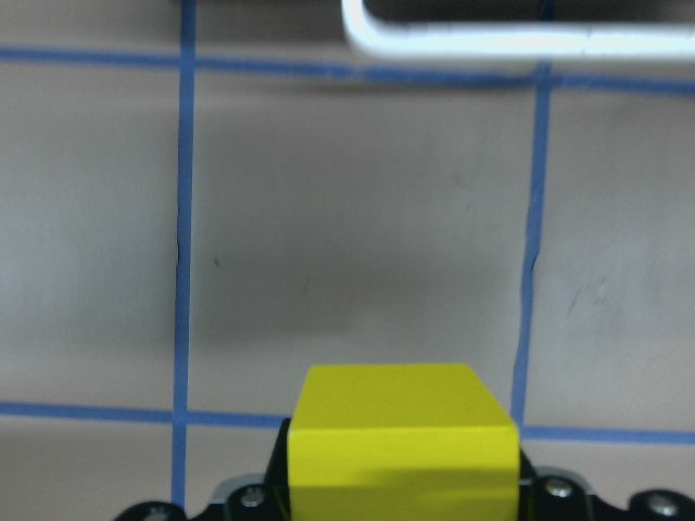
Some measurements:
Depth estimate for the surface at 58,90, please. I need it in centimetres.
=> 34.6 centimetres
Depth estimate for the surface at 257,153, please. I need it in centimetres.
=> 35.0 centimetres
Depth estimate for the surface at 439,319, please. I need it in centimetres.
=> 35.9 centimetres
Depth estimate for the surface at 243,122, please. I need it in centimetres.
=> 34.9 centimetres
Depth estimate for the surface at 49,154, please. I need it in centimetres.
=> 34.9 centimetres
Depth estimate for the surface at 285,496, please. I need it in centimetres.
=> 11.5 centimetres
